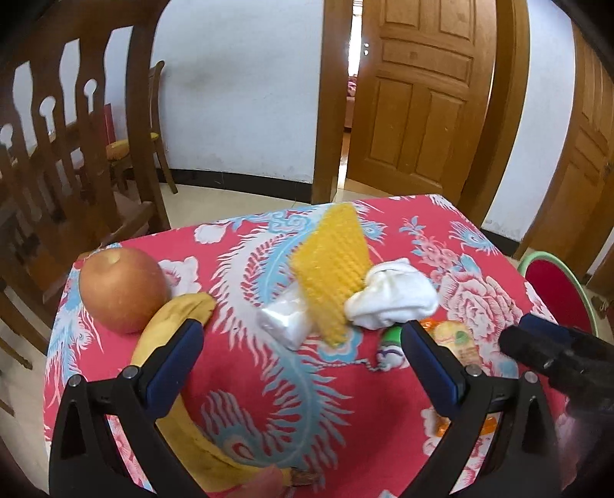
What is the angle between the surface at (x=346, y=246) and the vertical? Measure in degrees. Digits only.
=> 30
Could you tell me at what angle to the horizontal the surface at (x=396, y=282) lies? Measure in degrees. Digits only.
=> 27
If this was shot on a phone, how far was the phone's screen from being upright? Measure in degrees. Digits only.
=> 42
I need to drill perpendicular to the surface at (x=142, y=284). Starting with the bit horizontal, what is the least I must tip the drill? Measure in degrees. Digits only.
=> 26
